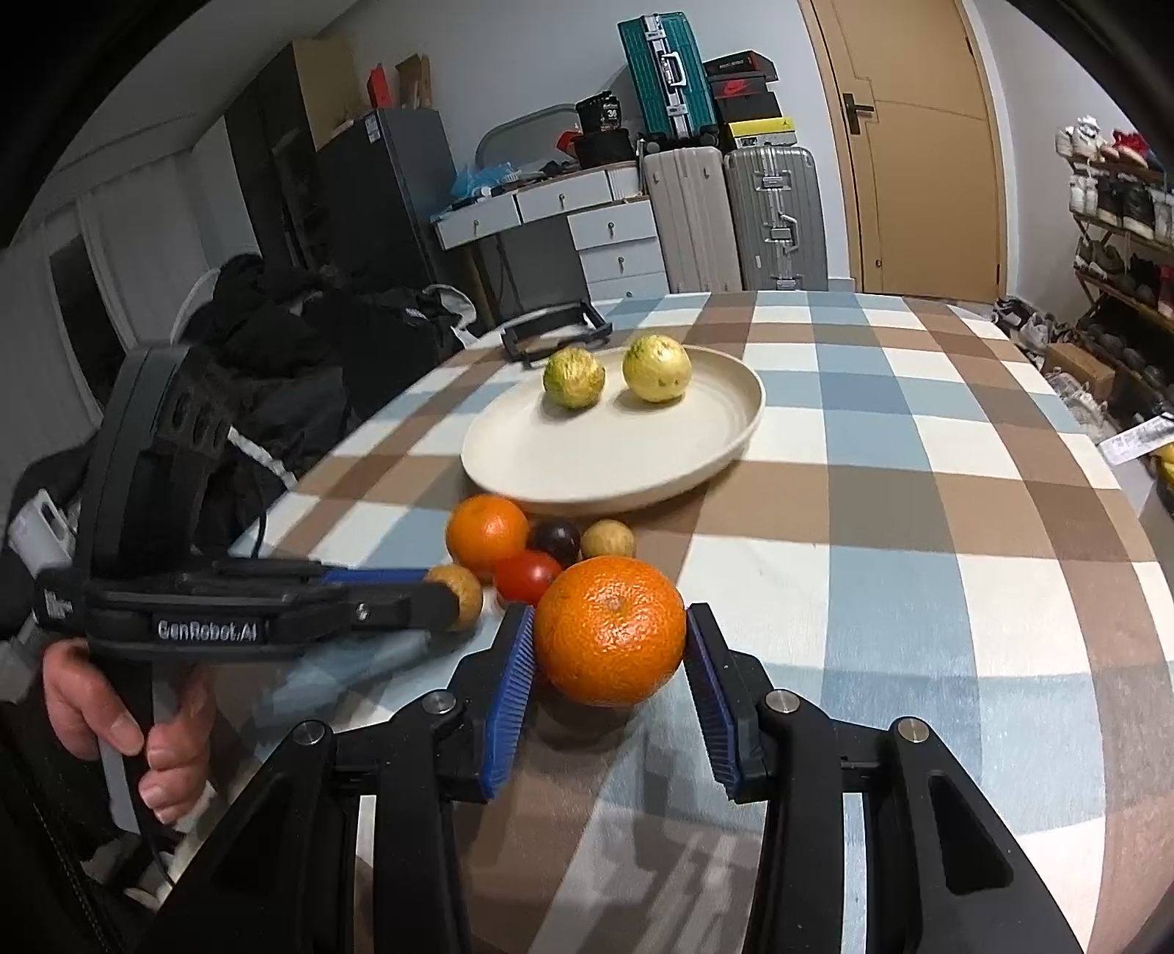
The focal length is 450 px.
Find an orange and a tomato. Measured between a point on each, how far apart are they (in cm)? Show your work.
Orange: at (609, 621), depth ~ 10.2 cm
Tomato: at (523, 577), depth ~ 18.3 cm
Offset across the image ~ 3.6 cm
Depth offset = 18.3 - 10.2 = 8.1 cm
Distance = sqrt(offset across the image**2 + depth offset**2) = sqrt(3.6**2 + 8.1**2) = 8.9 cm
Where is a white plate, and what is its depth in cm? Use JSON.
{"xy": [617, 455], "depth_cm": 27.8}
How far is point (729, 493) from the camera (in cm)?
23.2
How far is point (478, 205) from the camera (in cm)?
155.5
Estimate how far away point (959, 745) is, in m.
0.103
